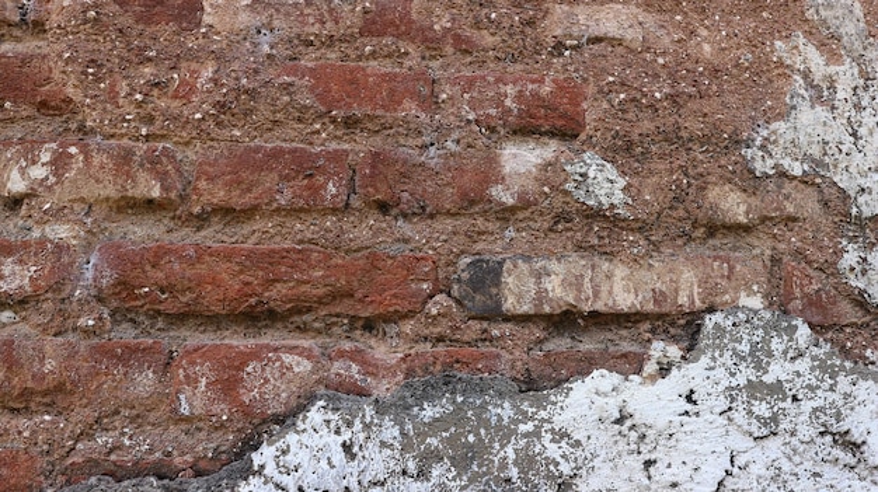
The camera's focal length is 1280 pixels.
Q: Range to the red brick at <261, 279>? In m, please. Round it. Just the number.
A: 1.05
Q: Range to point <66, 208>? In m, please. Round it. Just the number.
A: 1.05
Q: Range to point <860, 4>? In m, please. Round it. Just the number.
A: 1.18
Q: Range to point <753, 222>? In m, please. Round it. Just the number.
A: 1.11
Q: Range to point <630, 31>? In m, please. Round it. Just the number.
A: 1.13
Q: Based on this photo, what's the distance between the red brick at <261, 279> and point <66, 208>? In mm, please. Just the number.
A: 171
